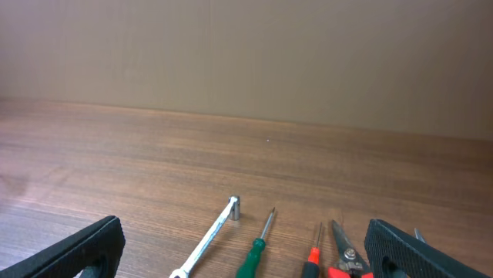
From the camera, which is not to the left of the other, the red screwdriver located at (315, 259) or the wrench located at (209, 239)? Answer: the red screwdriver
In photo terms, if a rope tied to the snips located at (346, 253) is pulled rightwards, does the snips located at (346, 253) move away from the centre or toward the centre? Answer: away from the centre
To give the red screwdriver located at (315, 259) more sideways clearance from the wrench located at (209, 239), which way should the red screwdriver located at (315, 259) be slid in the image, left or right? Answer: right
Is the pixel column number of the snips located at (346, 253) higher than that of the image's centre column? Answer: yes
